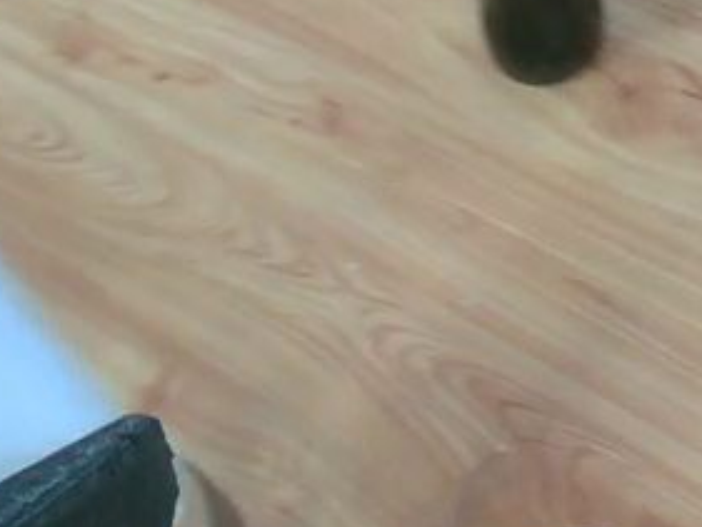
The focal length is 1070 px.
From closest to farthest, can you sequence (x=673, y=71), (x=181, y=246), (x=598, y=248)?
(x=598, y=248), (x=673, y=71), (x=181, y=246)

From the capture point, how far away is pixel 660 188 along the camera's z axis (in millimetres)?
505

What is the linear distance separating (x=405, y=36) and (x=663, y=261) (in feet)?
0.678

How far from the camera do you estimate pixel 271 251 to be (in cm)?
55.5

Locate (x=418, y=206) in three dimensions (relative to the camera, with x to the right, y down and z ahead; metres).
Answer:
(0.036, -0.028, 0.541)

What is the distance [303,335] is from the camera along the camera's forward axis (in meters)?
0.522

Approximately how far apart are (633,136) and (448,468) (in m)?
0.192

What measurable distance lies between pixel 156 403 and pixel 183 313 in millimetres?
49

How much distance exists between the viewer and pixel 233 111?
61.2cm

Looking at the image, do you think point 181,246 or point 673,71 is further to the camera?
point 181,246

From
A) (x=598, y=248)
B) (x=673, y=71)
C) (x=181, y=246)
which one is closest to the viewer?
(x=598, y=248)

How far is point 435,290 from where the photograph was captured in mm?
512

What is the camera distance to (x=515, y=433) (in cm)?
46.2

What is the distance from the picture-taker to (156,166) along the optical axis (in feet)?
1.994

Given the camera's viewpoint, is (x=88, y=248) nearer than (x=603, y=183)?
No

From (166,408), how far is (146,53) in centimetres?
23.5

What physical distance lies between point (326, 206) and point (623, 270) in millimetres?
158

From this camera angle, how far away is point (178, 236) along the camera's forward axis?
57.7 centimetres

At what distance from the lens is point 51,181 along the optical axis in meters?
0.624

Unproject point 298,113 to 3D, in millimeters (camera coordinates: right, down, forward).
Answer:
(-26, -81, 597)

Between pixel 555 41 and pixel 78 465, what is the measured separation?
44.9 cm

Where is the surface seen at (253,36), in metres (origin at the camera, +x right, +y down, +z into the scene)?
(-0.053, -0.130, 0.638)
